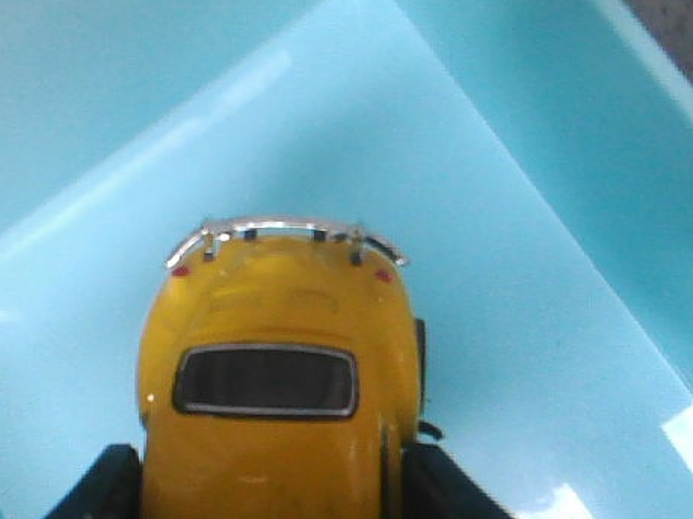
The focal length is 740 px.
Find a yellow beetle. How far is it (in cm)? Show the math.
Position in the image: (281, 349)
Edge pixels: (145, 467), (399, 467)
Apparent size = 399 - 145 = 254 px
Physical size: about 3.4 cm
Depth = focal length * physical size / apparent size = 740 * 3.4 / 254 = 9.9 cm
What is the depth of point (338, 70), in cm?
25.1
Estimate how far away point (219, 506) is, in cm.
9.2
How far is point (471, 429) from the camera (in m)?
0.239
